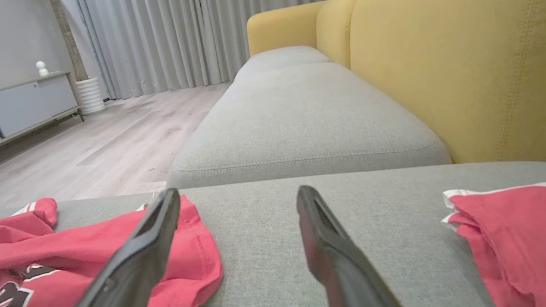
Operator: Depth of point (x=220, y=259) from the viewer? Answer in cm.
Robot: Point (x=220, y=259) sits 24 cm from the camera.
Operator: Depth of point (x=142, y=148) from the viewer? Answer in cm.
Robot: Point (x=142, y=148) sits 174 cm from the camera.
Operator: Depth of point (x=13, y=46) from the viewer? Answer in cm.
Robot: Point (x=13, y=46) sits 233 cm from the camera.
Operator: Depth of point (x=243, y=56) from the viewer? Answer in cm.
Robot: Point (x=243, y=56) sits 352 cm from the camera.
